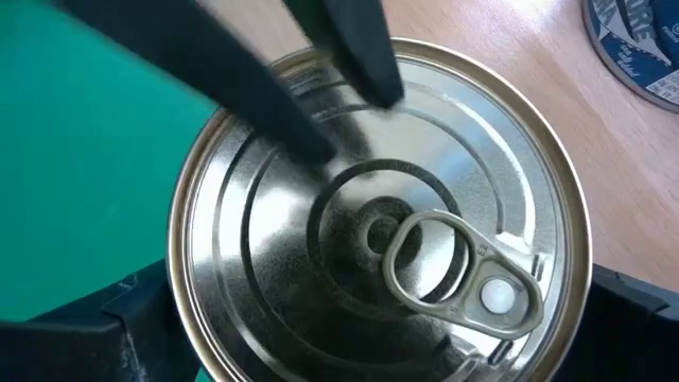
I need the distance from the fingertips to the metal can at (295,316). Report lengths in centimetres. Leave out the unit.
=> 4.3
